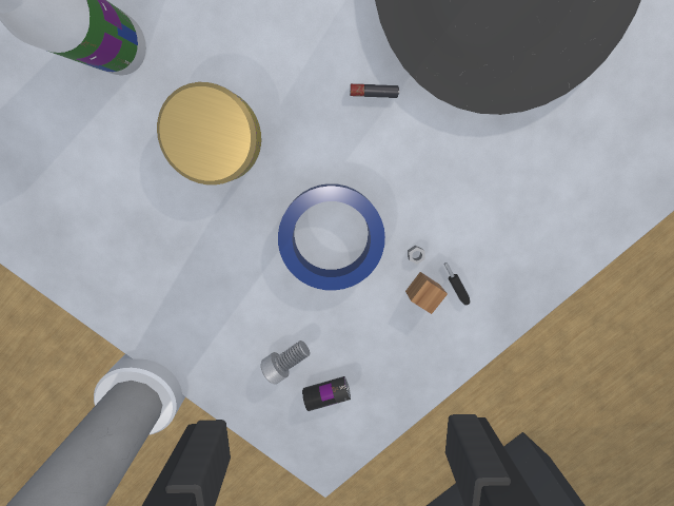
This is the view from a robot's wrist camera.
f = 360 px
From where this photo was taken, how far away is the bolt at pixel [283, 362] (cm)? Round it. 38
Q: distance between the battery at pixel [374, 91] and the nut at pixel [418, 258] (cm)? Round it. 17
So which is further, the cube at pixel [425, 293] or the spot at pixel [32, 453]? spot at pixel [32, 453]
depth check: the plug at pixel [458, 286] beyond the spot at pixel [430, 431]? No
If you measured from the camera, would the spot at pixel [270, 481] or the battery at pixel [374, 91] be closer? battery at pixel [374, 91]
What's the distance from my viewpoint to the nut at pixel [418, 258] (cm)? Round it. 38
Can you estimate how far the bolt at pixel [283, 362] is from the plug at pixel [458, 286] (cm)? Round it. 20
